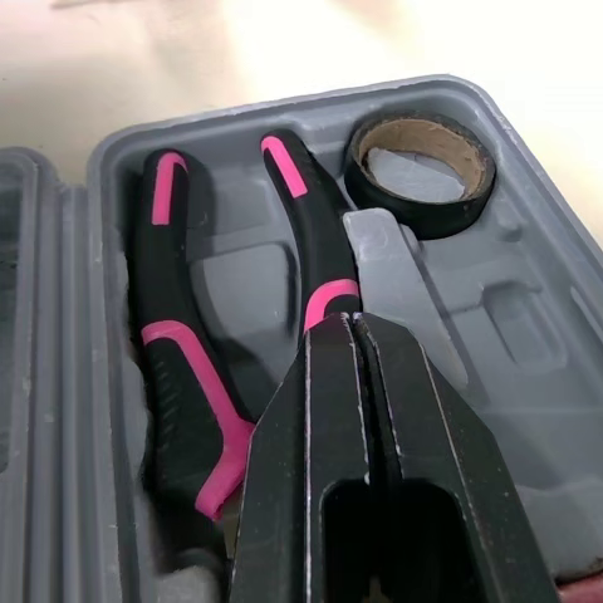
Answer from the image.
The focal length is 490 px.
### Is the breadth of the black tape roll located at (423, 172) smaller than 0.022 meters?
No

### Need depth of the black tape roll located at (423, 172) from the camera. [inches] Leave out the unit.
5.3

